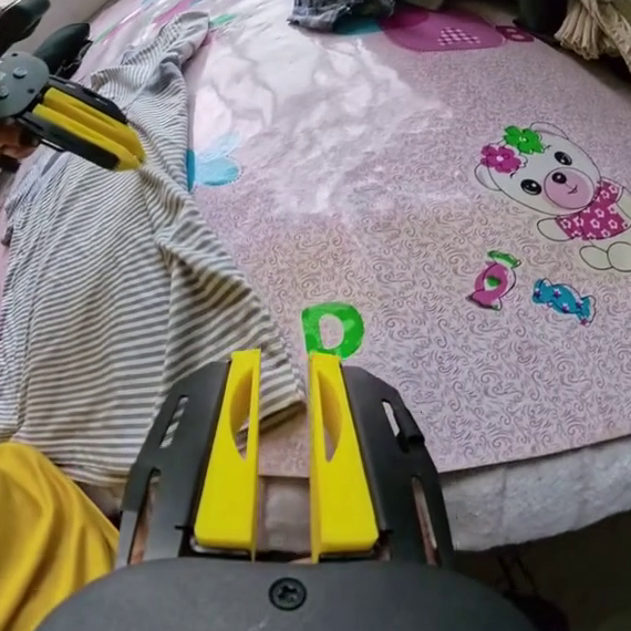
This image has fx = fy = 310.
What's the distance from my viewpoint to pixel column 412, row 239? 203 millimetres
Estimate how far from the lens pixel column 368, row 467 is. 71 millimetres
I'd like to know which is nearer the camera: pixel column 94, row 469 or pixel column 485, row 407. pixel column 485, row 407
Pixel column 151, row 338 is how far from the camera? 229 millimetres
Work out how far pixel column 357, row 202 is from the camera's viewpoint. 223 millimetres
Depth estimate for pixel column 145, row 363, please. 226 millimetres
